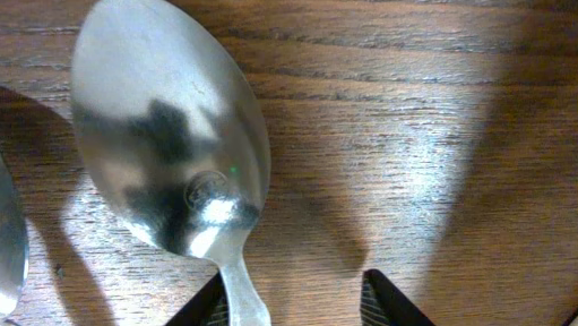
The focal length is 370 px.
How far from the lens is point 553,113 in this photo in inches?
2.83

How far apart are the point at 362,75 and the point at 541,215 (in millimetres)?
63

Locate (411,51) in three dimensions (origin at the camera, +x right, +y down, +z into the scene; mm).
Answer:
(21, -19, 63)

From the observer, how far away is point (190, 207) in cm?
6.9

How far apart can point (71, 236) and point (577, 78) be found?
112 mm

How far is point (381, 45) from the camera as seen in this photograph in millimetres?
62

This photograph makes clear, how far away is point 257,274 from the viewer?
0.320 feet

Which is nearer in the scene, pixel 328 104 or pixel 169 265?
pixel 328 104

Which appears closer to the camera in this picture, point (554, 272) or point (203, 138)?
point (203, 138)

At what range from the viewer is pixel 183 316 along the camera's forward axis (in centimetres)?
6.9

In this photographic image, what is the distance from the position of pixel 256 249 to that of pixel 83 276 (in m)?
0.04

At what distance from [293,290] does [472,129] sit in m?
0.06

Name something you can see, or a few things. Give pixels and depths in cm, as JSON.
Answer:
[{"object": "steel spoon", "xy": [165, 125], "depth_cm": 6.1}]

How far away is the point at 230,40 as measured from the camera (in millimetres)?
60

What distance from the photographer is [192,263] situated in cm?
9.3

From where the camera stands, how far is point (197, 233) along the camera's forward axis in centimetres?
7.3

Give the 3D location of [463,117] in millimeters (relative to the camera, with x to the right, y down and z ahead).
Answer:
(35, -9, 71)
